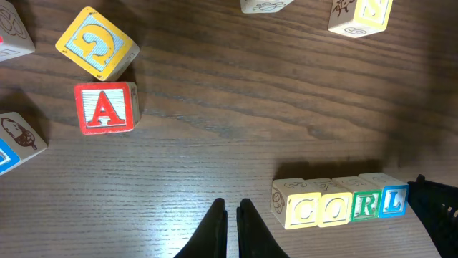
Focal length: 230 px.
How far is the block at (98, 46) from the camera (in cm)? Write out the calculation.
True size: about 3.0 cm
Endpoints: (82, 67), (114, 26)
Size in the image = sqrt((114 - 82)^2 + (67 - 26)^2) = 52 px
Distance from the camera = focal length * true size / size in the image = 230 * 3.0 / 52 = 13.3 cm
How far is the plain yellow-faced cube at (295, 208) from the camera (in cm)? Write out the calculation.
True size: about 4.1 cm
Endpoints: (295, 178), (295, 228)
Size in the image = 228 - 178 = 50 px
Distance from the camera = focal length * true size / size in the image = 230 * 4.1 / 50 = 18.9 cm
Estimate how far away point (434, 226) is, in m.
0.188
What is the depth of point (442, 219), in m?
0.191
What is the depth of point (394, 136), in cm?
23.2
